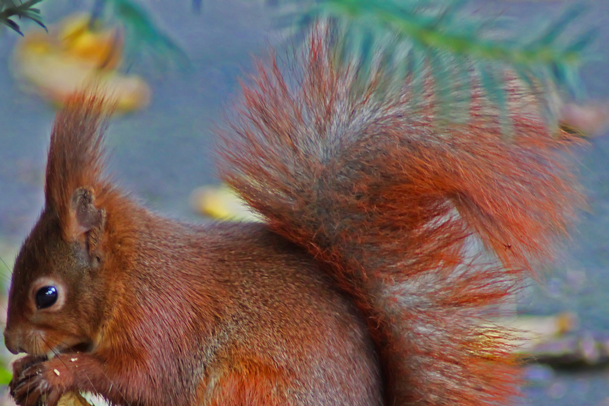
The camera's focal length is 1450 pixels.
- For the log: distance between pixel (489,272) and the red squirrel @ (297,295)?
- Roughly 3.3 inches
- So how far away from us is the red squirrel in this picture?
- Roughly 25.0 inches
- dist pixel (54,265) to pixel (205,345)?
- Roughly 3.1 inches
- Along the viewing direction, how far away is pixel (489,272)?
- Roughly 24.4 inches
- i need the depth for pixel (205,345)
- Roughly 25.0 inches
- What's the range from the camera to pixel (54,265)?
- Roughly 25.6 inches
